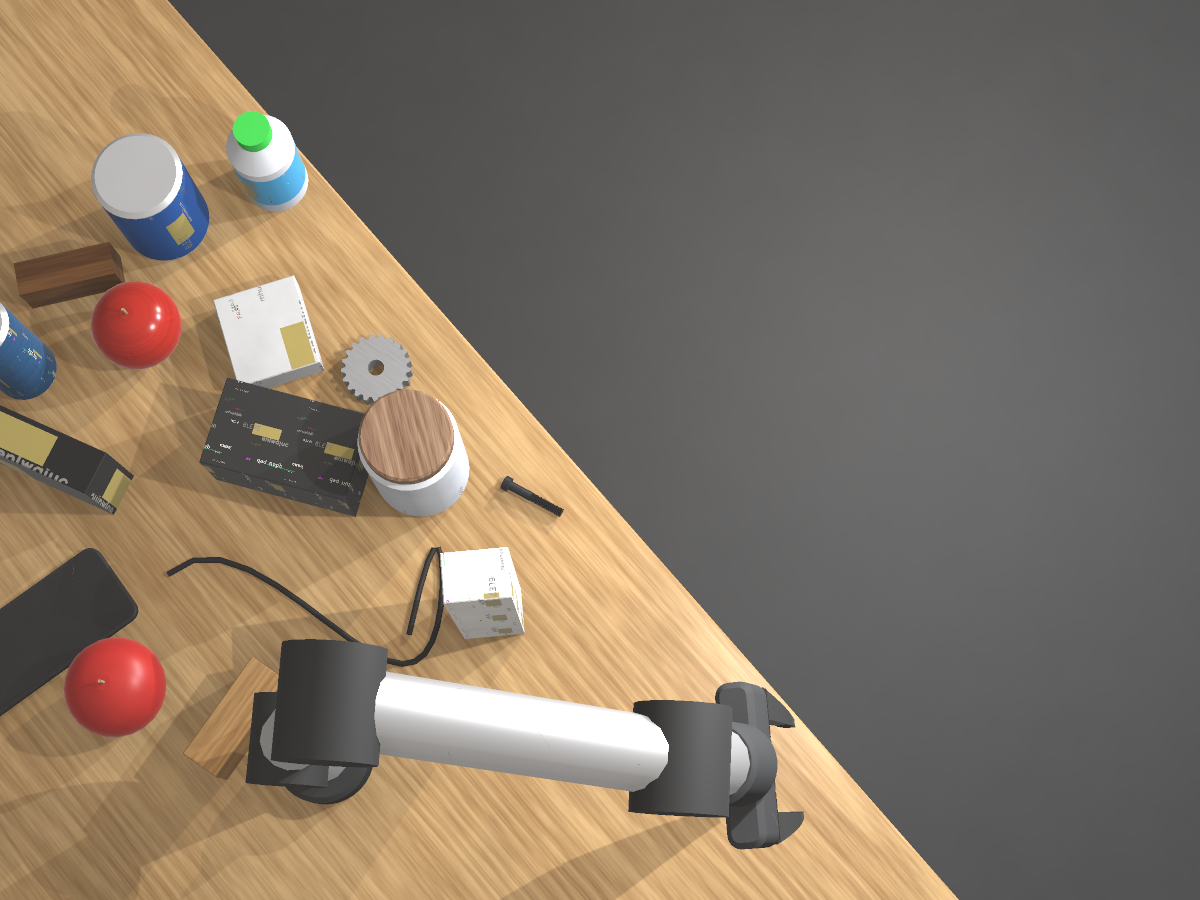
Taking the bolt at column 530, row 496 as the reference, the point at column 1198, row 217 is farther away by 0.8 meters.
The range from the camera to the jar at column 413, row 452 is 1.4 meters.
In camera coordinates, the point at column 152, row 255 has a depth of 1.5 meters.
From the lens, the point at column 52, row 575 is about 1.5 meters away.
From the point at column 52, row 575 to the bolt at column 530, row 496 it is 0.4 meters.
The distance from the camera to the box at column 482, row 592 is 1.3 meters.
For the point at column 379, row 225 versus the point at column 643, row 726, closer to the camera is the point at column 643, row 726.
